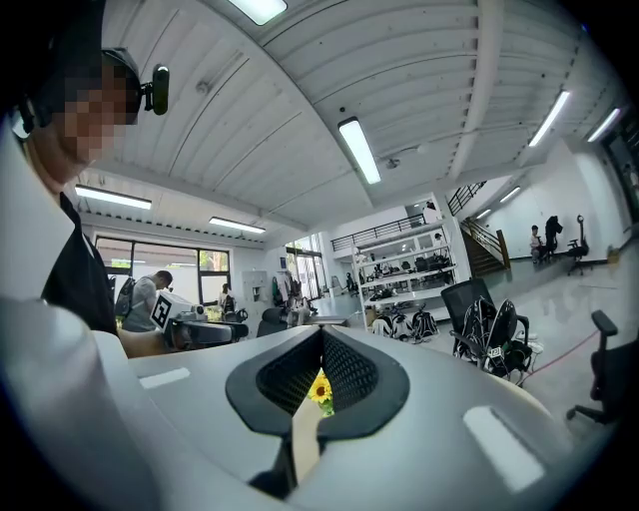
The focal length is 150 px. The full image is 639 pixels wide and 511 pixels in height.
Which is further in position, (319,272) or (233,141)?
(319,272)

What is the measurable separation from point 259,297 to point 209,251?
6.550ft

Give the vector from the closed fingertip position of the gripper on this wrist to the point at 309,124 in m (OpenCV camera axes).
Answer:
(-0.128, -1.457, 1.254)

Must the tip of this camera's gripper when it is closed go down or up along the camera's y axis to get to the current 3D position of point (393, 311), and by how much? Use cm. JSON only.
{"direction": "down", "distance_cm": 104.2}

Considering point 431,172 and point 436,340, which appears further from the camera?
point 431,172

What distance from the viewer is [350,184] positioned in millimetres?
2651

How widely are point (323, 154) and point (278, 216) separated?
1.868m

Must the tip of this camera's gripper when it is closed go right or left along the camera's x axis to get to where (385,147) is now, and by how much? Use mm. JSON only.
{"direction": "right", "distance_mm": 940}

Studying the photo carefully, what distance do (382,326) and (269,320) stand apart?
74.76 inches

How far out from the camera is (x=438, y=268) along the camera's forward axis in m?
2.300

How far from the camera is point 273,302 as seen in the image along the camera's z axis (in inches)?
183.58

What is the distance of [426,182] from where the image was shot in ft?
9.213

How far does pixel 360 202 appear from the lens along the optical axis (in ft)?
11.194

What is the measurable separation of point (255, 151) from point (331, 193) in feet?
5.453

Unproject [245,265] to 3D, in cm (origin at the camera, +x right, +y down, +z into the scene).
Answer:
(-236.1, 44.2, 436.3)

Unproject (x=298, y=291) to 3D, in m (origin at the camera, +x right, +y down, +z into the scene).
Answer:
(-0.819, 1.420, 5.166)

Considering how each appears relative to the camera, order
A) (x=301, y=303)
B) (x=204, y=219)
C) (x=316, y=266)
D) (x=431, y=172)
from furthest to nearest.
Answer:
1. (x=316, y=266)
2. (x=301, y=303)
3. (x=204, y=219)
4. (x=431, y=172)

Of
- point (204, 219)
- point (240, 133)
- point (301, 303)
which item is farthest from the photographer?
point (301, 303)

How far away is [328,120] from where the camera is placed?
1341 mm

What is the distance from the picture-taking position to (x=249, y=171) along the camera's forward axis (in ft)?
6.140

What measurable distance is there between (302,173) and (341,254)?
433.2 cm

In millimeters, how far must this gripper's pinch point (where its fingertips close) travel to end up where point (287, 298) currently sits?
5252

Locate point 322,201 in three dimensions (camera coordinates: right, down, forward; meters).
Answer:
(0.037, -1.088, 3.128)

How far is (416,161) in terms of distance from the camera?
212.8cm

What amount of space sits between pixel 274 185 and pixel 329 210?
1.631 meters

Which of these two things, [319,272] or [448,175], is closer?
[448,175]

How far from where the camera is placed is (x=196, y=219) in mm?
2695
